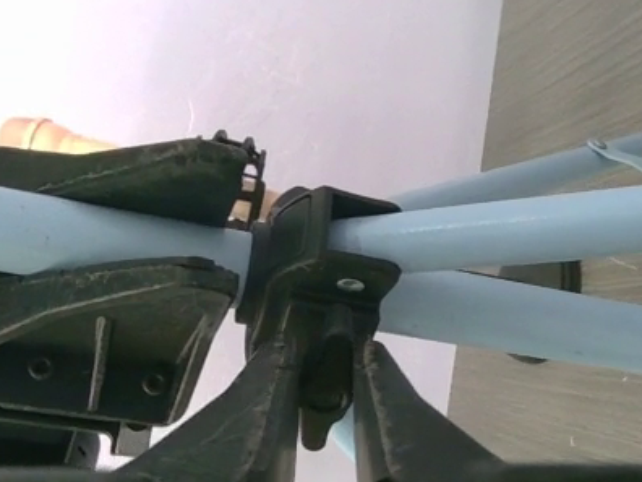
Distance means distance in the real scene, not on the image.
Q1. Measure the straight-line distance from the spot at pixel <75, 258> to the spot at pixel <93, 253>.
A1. ~0.4 centimetres

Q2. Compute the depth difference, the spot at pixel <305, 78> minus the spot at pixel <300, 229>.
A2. ~62.8 centimetres

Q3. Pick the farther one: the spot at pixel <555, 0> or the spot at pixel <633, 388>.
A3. the spot at pixel <555, 0>

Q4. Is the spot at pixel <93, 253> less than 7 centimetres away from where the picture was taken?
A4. nope

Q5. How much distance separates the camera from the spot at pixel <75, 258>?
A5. ~15.5 centimetres

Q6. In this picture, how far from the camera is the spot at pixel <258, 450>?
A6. ~8.5 centimetres

